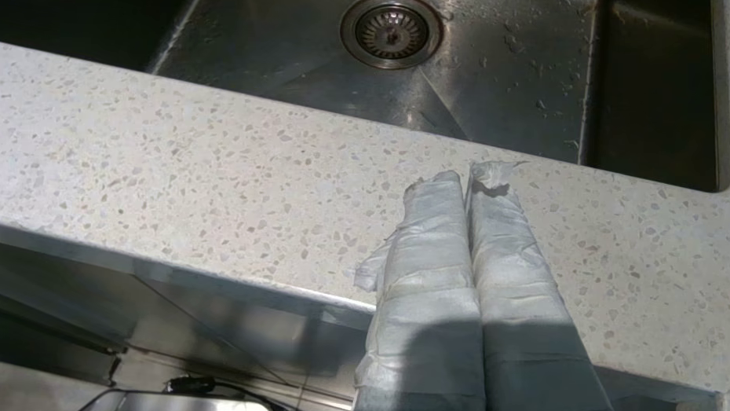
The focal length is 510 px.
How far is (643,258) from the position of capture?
0.720 feet

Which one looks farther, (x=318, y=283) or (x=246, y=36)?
(x=246, y=36)

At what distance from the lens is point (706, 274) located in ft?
0.70

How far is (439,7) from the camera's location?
0.62 m

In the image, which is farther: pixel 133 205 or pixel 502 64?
pixel 502 64

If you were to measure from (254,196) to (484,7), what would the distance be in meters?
0.48

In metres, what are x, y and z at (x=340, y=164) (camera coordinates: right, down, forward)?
(-0.011, -0.020, 0.249)

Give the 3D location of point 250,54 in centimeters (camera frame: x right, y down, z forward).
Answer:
(-13.1, -17.3, 60.3)

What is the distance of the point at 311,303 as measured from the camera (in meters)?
0.23

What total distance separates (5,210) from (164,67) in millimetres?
393

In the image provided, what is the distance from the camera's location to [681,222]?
22.7 cm

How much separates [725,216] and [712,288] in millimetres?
40

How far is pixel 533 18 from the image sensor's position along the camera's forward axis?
601mm

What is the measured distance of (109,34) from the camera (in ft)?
1.77

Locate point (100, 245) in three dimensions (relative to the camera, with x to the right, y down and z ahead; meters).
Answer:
(-0.118, 0.018, 0.237)

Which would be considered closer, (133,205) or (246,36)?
(133,205)

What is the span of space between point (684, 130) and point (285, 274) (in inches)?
10.39

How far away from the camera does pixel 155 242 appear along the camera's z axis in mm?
236

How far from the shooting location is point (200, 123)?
265mm

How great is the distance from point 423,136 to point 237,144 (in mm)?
92

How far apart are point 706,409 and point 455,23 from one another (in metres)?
0.51
